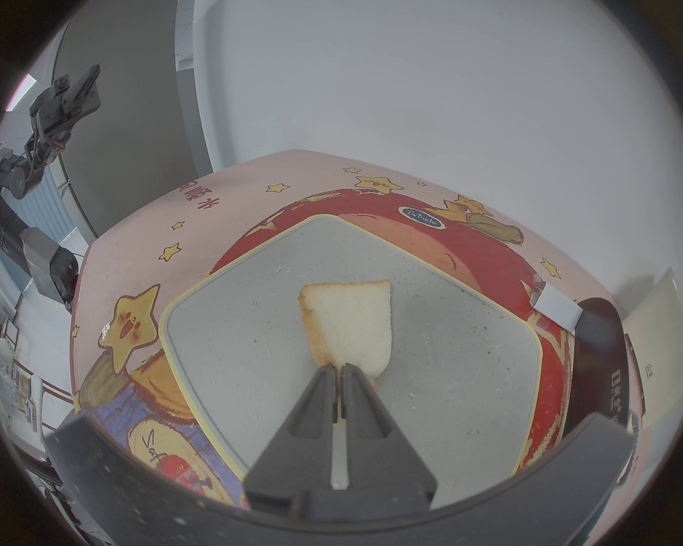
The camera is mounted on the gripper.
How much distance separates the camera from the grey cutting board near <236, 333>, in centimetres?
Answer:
approx. 10.8 centimetres
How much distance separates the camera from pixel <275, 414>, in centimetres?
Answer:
approx. 7.9 centimetres
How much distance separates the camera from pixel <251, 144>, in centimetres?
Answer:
approx. 60.0 centimetres
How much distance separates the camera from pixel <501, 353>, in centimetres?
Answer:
approx. 10.1 centimetres
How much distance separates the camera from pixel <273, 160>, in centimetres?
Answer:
approx. 39.9 centimetres
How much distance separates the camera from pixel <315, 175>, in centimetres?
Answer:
approx. 31.7 centimetres
